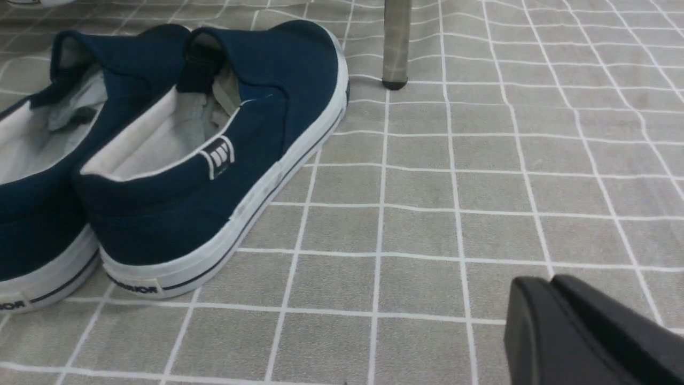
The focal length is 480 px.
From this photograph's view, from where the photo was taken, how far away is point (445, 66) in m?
0.437

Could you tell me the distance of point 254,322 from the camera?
0.823 feet

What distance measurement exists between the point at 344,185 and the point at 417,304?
0.332ft

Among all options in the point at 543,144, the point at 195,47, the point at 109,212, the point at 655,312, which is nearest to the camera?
the point at 109,212

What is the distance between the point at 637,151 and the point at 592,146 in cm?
3.0

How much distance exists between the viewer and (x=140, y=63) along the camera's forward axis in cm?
31.5

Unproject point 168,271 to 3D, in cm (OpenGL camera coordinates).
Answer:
(-9.4, -3.6, -24.8)

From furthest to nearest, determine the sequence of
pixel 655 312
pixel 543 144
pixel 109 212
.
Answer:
1. pixel 543 144
2. pixel 655 312
3. pixel 109 212

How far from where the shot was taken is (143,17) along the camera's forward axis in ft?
1.702

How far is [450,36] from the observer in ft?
1.563

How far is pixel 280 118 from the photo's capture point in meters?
0.306

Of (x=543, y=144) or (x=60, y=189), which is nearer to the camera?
(x=60, y=189)

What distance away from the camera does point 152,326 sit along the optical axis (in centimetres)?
25.0

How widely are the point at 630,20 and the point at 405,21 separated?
279 mm

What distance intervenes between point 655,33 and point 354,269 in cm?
41.3

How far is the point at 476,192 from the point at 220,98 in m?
0.184

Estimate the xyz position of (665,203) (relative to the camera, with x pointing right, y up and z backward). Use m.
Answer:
(0.199, -0.002, -0.310)

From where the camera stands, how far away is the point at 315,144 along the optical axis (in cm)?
34.2

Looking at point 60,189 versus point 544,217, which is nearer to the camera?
point 60,189

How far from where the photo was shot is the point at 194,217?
243 millimetres

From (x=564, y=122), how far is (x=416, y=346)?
0.229 m

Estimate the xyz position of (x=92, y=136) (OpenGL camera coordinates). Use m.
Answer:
(-0.140, 0.035, -0.263)

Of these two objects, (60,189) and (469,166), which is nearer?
(60,189)
